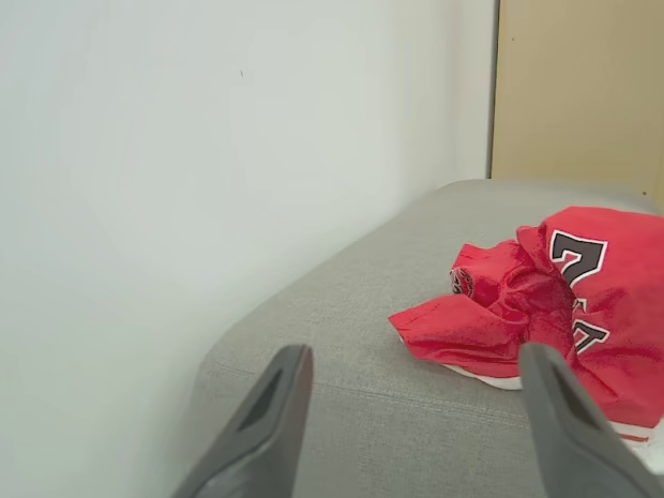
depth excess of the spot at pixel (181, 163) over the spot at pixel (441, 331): 179 millimeters
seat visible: true
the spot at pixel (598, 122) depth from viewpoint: 1518 millimeters
